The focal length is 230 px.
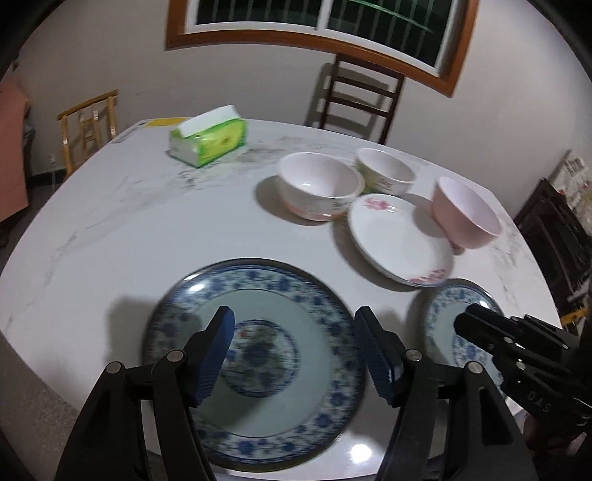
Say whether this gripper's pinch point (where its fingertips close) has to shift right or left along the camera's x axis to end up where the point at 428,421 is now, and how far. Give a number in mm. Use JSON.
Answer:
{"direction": "right", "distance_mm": 38}

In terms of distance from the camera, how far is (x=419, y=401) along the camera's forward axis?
52 mm

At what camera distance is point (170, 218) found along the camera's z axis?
11.02 inches

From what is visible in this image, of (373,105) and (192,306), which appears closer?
(192,306)

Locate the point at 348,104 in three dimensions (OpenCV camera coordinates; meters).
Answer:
(0.248, -0.682, 0.881)

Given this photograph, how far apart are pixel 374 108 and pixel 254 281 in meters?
1.050

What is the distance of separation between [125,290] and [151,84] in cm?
125.3

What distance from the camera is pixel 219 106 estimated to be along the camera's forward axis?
95.9 centimetres

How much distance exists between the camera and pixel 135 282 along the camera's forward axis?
211mm

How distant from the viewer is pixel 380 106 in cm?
95.7

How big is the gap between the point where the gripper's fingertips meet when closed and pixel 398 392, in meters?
0.078

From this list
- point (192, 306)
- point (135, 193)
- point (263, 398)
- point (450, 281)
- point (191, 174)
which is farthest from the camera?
point (191, 174)

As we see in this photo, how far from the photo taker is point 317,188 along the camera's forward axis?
0.346m

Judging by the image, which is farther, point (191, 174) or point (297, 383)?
point (191, 174)

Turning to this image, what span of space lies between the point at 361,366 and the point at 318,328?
0.057 m

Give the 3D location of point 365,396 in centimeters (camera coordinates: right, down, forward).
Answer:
(6.6, 13.7, 17.6)

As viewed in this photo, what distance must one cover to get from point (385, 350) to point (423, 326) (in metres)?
0.170

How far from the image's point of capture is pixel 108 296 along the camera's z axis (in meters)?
0.191

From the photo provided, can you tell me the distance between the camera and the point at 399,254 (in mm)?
305

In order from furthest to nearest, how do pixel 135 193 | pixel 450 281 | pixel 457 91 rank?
1. pixel 457 91
2. pixel 135 193
3. pixel 450 281

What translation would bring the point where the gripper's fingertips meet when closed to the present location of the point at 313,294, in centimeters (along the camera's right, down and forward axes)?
(1.8, 0.8, 9.5)

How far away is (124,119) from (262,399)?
153.8 cm

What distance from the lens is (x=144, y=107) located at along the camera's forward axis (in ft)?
2.891

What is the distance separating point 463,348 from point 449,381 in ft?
0.752

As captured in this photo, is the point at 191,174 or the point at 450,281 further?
the point at 191,174

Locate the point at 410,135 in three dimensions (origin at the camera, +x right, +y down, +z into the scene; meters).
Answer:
(0.665, -0.668, 1.063)

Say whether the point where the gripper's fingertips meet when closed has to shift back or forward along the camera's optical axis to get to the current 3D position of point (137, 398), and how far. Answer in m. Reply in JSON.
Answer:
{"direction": "back", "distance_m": 0.073}
